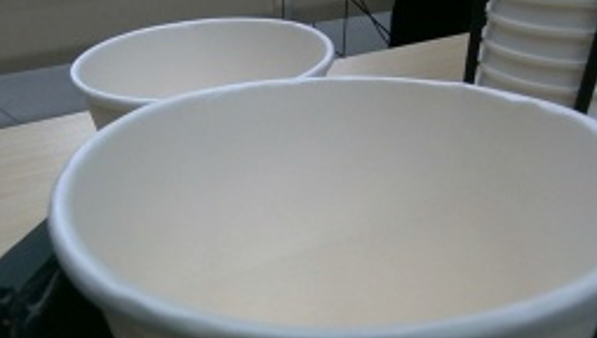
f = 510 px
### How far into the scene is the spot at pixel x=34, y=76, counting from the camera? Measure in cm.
About 156.3 cm.

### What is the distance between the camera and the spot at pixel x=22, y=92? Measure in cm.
152.7 cm from the camera.

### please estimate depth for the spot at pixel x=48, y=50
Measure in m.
Close to 1.518 m.

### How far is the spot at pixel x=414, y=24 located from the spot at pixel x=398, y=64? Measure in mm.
About 1168 mm, straight-line.

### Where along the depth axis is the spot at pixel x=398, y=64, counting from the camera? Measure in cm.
Maybe 48.3 cm.

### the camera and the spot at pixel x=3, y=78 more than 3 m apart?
Nope.

